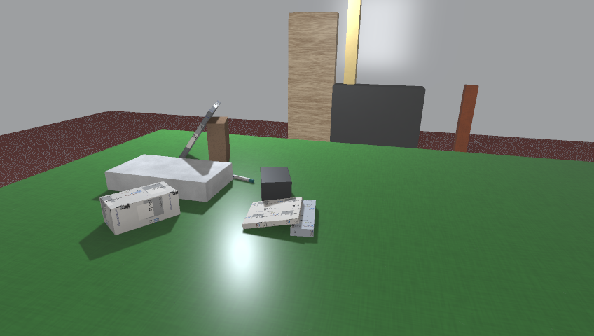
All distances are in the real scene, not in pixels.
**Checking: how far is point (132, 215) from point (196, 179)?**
~14.6 centimetres.

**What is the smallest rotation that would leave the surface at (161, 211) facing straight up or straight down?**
~90°.

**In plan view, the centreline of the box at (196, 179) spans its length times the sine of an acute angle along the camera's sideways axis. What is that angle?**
~77°.

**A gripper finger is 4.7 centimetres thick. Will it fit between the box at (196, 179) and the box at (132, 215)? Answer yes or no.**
No.

